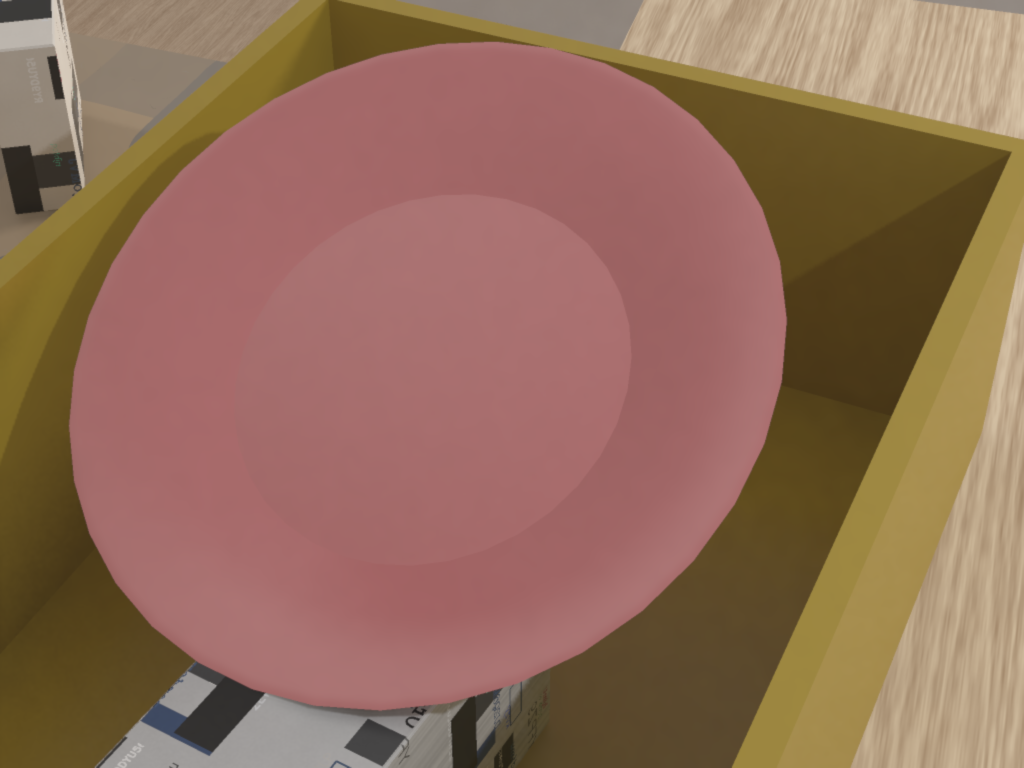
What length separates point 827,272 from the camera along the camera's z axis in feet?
1.998

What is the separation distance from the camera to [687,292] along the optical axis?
1.568 feet

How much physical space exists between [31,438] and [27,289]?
49mm

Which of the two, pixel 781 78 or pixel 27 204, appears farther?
pixel 781 78

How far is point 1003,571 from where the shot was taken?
22.82 inches

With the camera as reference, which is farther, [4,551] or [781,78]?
[781,78]

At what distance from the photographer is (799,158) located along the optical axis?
586 millimetres

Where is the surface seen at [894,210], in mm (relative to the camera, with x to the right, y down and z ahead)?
(125, -57, 583)

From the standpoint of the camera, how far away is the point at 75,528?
1.875 feet

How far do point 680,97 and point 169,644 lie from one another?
0.798 ft

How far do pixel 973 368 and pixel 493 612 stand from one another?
0.179m

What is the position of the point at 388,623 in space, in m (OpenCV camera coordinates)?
(-0.032, 0.062, 0.456)

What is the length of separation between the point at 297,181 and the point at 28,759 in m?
0.187

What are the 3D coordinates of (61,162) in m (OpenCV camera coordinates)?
(-0.184, -0.091, 0.728)

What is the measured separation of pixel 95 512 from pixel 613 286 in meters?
0.155

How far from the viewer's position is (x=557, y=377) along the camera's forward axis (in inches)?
19.07

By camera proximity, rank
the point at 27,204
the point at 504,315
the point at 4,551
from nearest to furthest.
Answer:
the point at 504,315
the point at 4,551
the point at 27,204

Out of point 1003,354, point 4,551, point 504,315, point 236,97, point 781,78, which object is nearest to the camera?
point 504,315

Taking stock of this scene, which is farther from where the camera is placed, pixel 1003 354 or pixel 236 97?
pixel 1003 354

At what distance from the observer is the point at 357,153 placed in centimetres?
52.7

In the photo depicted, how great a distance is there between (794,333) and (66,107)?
305 millimetres

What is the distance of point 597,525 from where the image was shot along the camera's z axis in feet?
1.495

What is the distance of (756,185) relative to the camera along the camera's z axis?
1.969 feet
